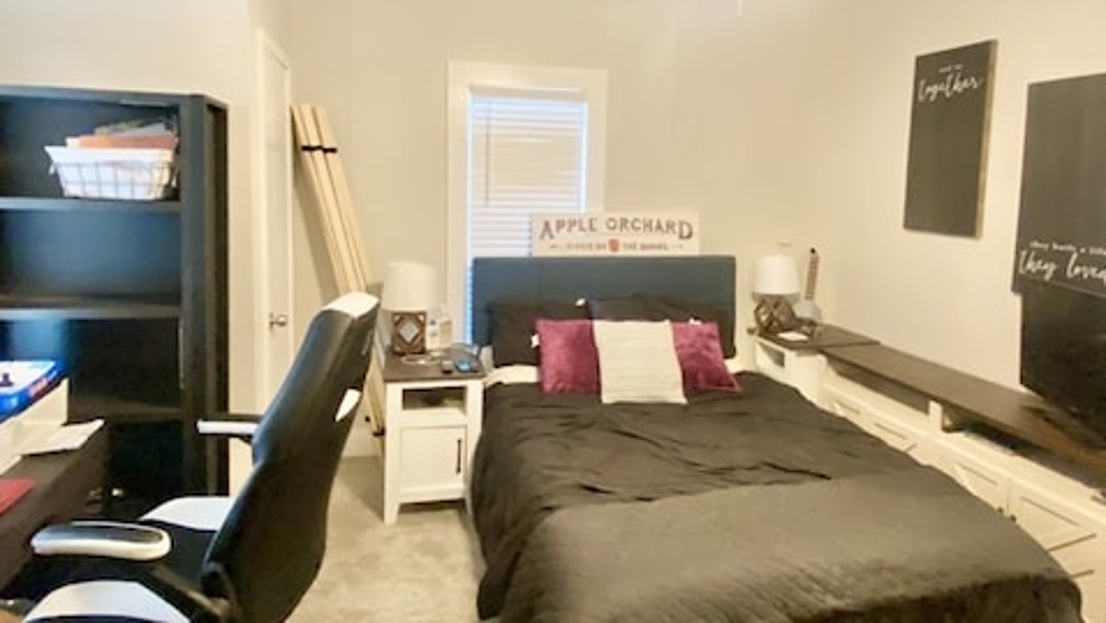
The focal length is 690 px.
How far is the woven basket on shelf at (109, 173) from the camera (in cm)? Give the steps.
Endpoints: (50, 172), (173, 176)
True size ≈ 36.5 cm
Apparent size = √((173 − 50)² + (176 − 172)²) = 123 px
Depth = focal length × true size / apparent size = 690 × 36.5 / 123 = 204.8 cm
